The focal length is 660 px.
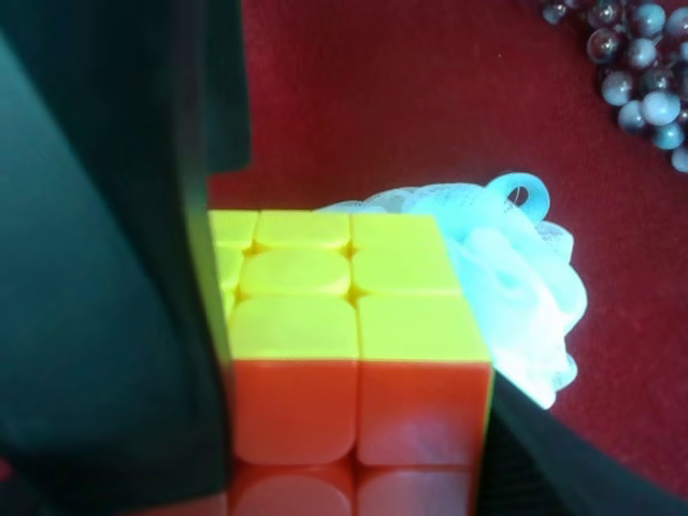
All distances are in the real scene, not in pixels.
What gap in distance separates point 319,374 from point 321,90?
0.297m

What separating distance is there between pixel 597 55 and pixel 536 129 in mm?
54

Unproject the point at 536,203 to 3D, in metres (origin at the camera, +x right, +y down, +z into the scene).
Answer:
(0.101, -0.037, 0.360)

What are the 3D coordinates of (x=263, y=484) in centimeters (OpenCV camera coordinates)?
(-1.3, 3.2, 9.8)

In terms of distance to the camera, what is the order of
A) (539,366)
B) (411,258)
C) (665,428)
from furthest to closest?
(665,428) > (539,366) > (411,258)

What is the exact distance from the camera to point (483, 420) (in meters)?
0.098

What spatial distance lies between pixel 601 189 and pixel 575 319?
0.144m

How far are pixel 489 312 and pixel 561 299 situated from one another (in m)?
0.033

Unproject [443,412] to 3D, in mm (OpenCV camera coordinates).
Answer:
(14, 21, 97)

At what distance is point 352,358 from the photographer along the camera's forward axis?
0.093 m

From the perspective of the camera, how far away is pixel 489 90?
0.374 metres

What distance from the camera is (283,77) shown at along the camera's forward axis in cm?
36.6

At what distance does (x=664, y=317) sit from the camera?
0.353 m

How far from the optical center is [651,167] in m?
0.372

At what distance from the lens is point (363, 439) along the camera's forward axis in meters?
0.098

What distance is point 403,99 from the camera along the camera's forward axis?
0.369 m

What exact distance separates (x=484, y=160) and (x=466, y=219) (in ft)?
0.413

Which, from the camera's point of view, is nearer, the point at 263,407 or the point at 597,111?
the point at 263,407

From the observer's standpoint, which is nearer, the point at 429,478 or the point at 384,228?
the point at 429,478

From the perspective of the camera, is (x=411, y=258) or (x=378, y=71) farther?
(x=378, y=71)

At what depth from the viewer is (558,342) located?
244 mm

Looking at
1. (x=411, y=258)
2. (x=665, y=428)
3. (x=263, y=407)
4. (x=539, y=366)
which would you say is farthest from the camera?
(x=665, y=428)

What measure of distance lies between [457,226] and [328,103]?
0.148m
